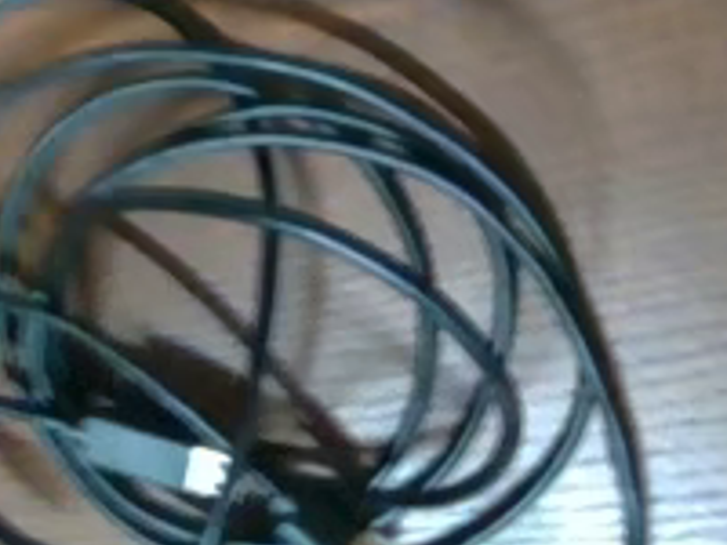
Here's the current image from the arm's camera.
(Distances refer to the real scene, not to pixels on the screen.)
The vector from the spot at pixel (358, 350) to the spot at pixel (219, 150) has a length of 2 inches.
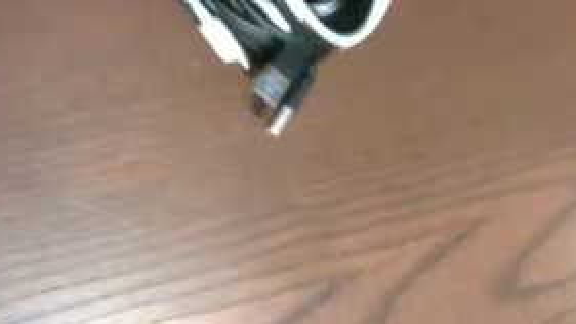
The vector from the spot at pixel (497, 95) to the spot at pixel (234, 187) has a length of 6 inches.
